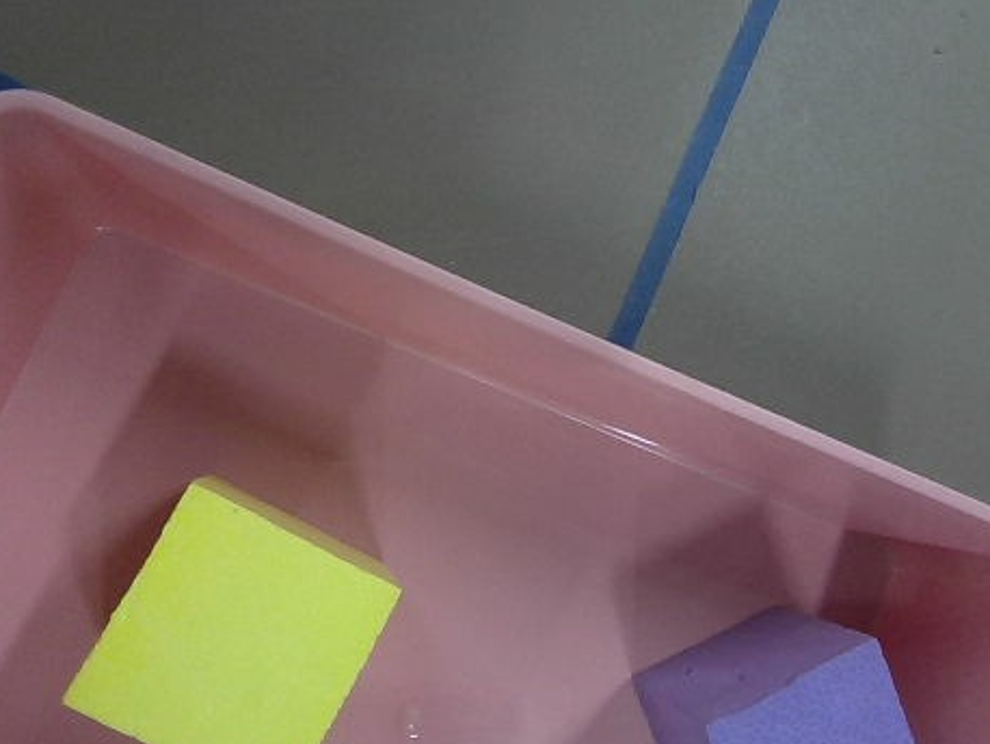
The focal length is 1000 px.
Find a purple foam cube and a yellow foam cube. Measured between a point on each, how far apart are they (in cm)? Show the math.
Purple foam cube: at (774, 719), depth ≈ 29.6 cm
Yellow foam cube: at (232, 649), depth ≈ 25.8 cm
Difference across the image ≈ 15.1 cm
Depth difference = 29.6 − 25.8 = 3.8 cm
Straight-line distance = √(difference across the image² + depth difference²) = √(15.1² + 3.8²) = 15.6 cm
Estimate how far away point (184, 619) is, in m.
0.26
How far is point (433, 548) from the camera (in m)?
0.33
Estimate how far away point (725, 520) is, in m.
0.36
